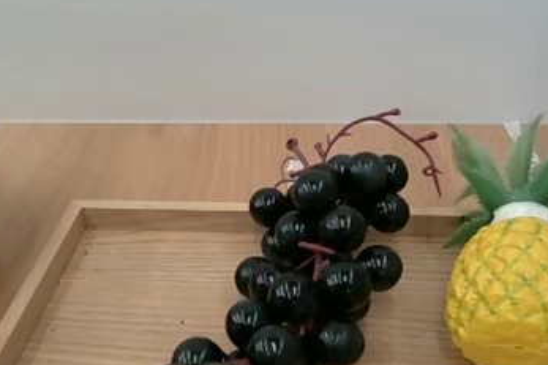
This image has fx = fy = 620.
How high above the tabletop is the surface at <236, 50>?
5.9 cm
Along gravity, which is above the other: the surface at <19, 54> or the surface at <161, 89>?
the surface at <19, 54>
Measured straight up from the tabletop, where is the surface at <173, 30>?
7.5 cm
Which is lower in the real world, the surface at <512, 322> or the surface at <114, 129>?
the surface at <114, 129>
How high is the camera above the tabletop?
21.9 cm
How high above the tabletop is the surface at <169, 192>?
0.0 cm
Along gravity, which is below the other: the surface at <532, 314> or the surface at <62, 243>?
the surface at <62, 243>
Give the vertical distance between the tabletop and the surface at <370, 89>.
2.7 cm
